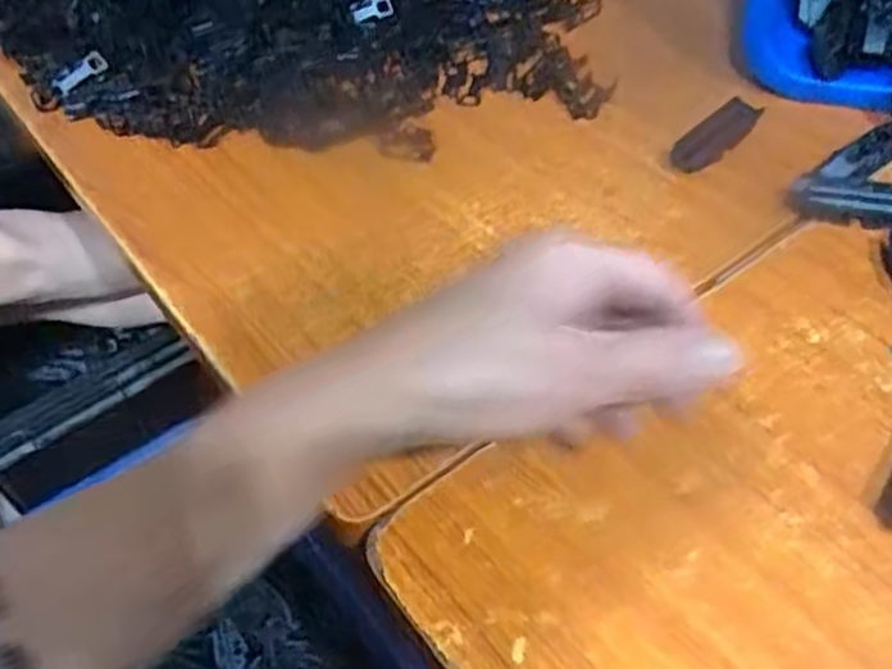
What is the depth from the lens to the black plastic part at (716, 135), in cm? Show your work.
Edges: (675, 168), (752, 106)
Real size across the view ≈ 6.1 cm
Size in pixels = √((752 - 675)² + (168 - 106)²) = 99 px
Focal length ≈ 850 px
Depth = focal length × real size / size in pixels = 850 × 6.1 / 99 = 52.4 cm
